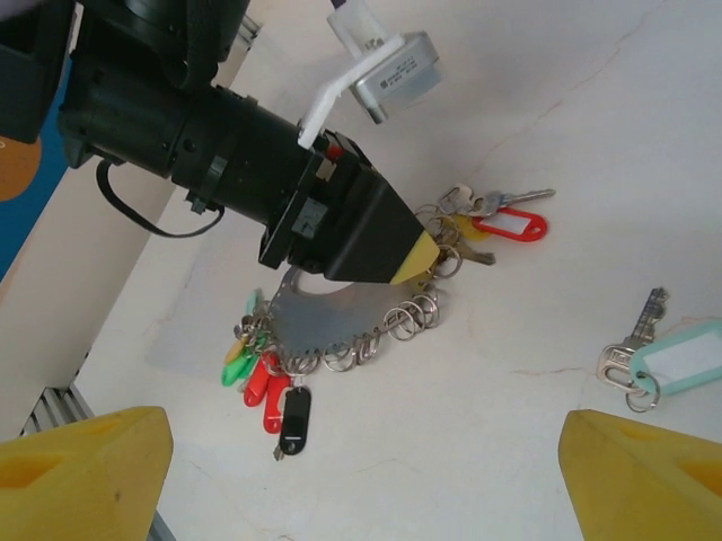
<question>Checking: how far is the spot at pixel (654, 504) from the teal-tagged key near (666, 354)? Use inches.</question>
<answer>6.3</answer>
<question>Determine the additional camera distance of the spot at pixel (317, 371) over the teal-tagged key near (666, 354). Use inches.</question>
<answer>5.5</answer>
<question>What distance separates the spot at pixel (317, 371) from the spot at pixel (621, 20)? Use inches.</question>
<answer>12.6</answer>
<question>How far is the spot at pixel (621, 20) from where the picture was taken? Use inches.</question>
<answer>11.4</answer>
